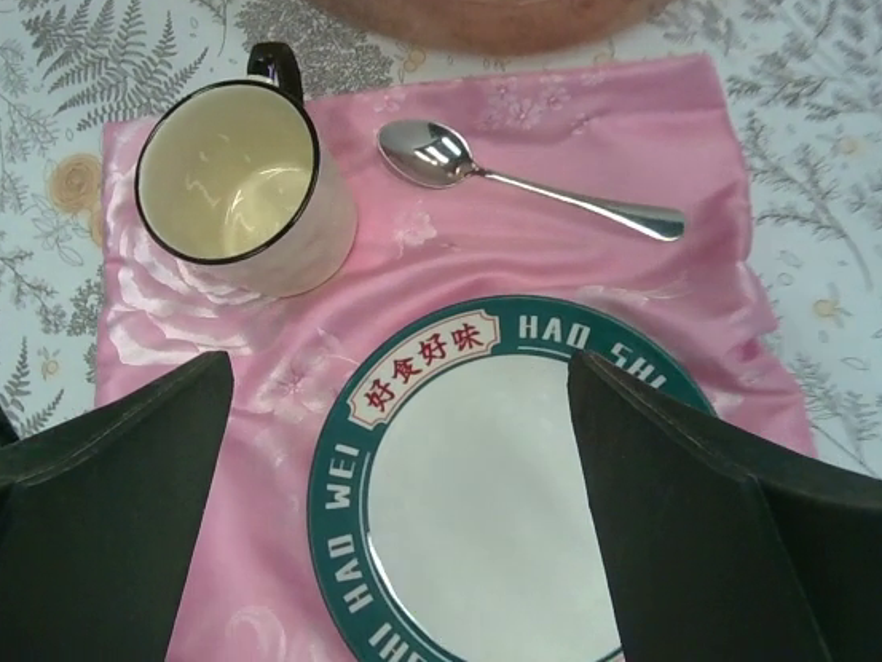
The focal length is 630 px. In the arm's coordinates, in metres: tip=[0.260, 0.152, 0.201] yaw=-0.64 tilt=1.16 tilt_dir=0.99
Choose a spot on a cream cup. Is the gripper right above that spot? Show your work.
Cream cup: pixel (235, 190)
Spot straight below the gripper: (448, 420)
Gap right in the image ≈ -0.112 m
Gap up in the image ≈ 0.120 m
Image right, in the arm's axes = (cos(yaw), sin(yaw)) = (cos(-0.64), sin(-0.64)) = (0.802, -0.597)
Image up, in the arm's axes = (-sin(yaw), cos(yaw)) = (0.597, 0.802)
Move = gap right × image right + gap up × image up = -0.112 × (0.802, -0.597) + 0.120 × (0.597, 0.802) = (-0.018, 0.163) m
New position = tip + move = (0.260, 0.152) + (-0.018, 0.163) = (0.242, 0.315) m
Length of the move = √((-0.018)² + 0.163²) = 0.164 m
Lined up (within 0.02 m)? 0.164 ≥ 0.02, so no
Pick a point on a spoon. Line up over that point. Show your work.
Spoon: pixel (433, 153)
Spot straight below the gripper: (448, 420)
Gap right in the image ≈ -0.006 m
Gap up in the image ≈ 0.142 m
Image right, in the arm's axes = (cos(yaw), sin(yaw)) = (cos(-0.64), sin(-0.64)) = (0.802, -0.597)
Image up, in the arm's axes = (-sin(yaw), cos(yaw)) = (0.597, 0.802)
Move = gap right × image right + gap up × image up = -0.006 × (0.802, -0.597) + 0.142 × (0.597, 0.802) = (0.080, 0.117) m
New position = tip + move = (0.260, 0.152) + (0.080, 0.117) = (0.340, 0.269) m
Length of the move = √(0.080² + 0.117²) = 0.142 m
Lined up before moving (within 0.02 m)? 0.142 ≥ 0.02, so no
